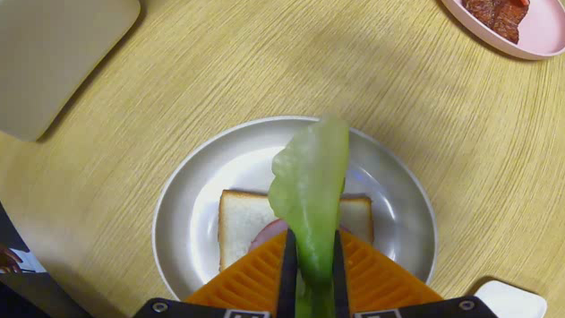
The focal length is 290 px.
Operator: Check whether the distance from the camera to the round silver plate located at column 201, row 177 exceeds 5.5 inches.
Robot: yep
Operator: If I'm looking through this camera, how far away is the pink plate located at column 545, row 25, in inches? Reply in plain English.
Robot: 8.0 inches, roughly.
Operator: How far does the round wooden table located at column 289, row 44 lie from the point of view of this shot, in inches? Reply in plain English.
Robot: Approximately 9.5 inches.
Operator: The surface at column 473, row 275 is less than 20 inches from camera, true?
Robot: yep
